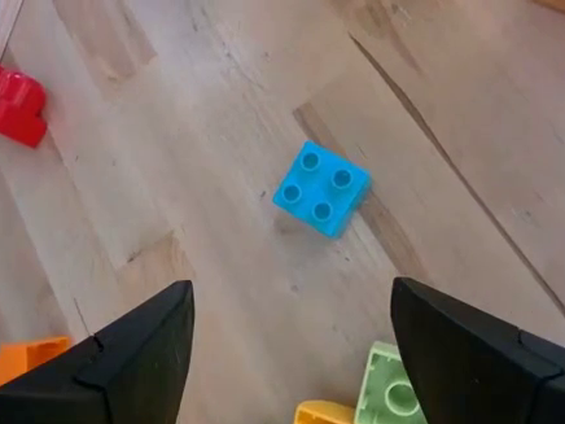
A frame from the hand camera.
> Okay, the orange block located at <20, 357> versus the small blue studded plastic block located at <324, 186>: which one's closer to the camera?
The small blue studded plastic block is closer.
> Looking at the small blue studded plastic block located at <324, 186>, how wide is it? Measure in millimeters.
33 mm, roughly.
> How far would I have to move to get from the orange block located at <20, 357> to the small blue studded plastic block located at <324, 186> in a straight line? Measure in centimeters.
About 18.2 cm, straight-line.
